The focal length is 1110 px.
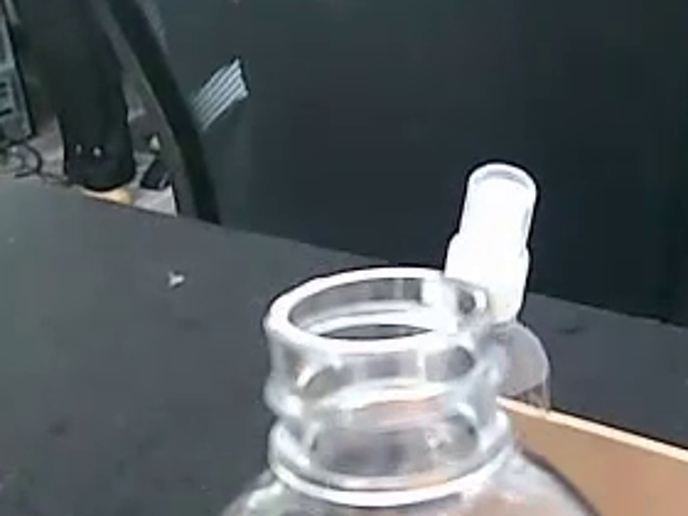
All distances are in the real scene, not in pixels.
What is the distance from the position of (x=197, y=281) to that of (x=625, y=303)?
0.975 ft

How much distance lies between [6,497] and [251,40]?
0.366m

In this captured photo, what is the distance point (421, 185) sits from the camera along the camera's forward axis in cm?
68.6

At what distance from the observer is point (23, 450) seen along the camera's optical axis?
1.400 feet

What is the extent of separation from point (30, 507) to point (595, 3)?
0.368 m

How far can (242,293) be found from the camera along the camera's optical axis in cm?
50.9

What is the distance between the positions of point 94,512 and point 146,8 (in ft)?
1.463

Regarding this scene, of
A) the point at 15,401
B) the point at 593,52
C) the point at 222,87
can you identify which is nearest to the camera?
the point at 15,401

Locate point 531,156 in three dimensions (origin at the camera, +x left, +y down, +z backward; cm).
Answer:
(-10.8, -5.9, -64.6)

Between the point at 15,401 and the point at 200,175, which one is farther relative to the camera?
the point at 200,175

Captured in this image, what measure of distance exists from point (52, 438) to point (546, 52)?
0.330 metres

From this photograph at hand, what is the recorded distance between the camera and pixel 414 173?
0.684m

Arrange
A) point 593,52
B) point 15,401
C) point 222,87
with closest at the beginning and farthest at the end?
1. point 15,401
2. point 593,52
3. point 222,87

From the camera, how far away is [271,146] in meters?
0.736

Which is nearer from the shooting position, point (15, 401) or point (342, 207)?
point (15, 401)

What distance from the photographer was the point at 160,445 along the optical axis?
0.423 metres

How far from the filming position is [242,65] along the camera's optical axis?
703mm

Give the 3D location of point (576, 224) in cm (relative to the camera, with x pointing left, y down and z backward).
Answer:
(-13.9, -2.1, -66.6)

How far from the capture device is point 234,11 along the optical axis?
2.265ft

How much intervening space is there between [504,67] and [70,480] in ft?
1.096

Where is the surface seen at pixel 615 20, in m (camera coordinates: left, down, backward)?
(-0.140, -0.122, -0.580)

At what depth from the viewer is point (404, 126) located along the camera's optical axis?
0.668 meters
